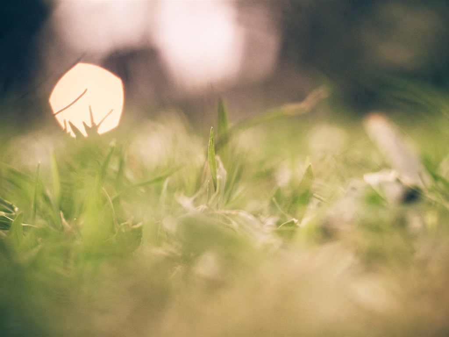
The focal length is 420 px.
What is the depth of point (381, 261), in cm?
13.4
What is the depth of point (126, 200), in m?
0.17
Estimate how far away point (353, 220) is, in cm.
15.4
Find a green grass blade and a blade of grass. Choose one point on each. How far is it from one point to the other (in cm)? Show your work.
Green grass blade: at (212, 158), depth ≈ 14.8 cm
Blade of grass: at (277, 114), depth ≈ 17.8 cm
Gap in the image plane ≈ 3.3 cm
Depth gap = 17.8 - 14.8 = 3.0 cm
Distance = √(gap in the image plane² + depth gap²) = √(3.3² + 3.0²) = 4.5 cm
